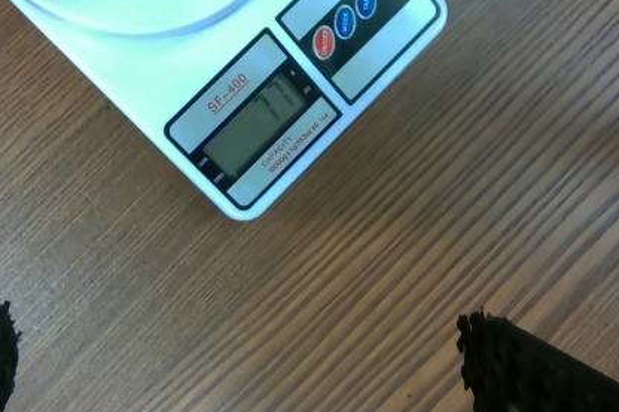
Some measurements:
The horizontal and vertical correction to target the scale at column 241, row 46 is 4 millimeters left and 24 millimeters up.
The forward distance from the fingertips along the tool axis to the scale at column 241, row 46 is 151 millimeters.
